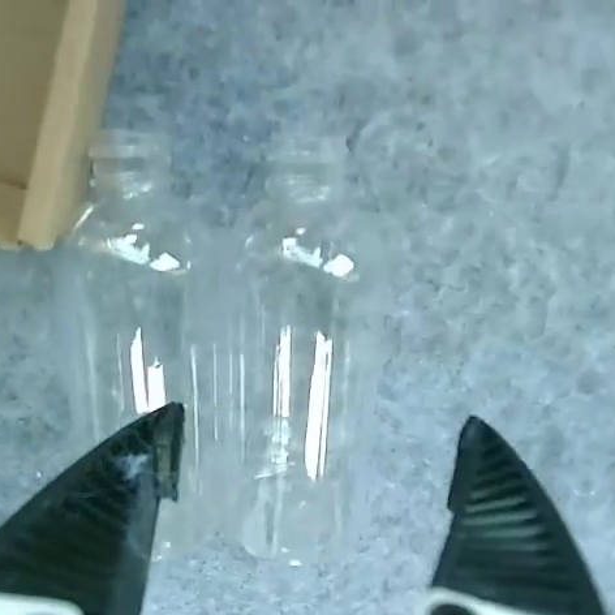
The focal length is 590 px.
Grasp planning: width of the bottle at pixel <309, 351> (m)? 0.044 metres
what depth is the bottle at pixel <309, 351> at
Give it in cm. 17.9 centimetres
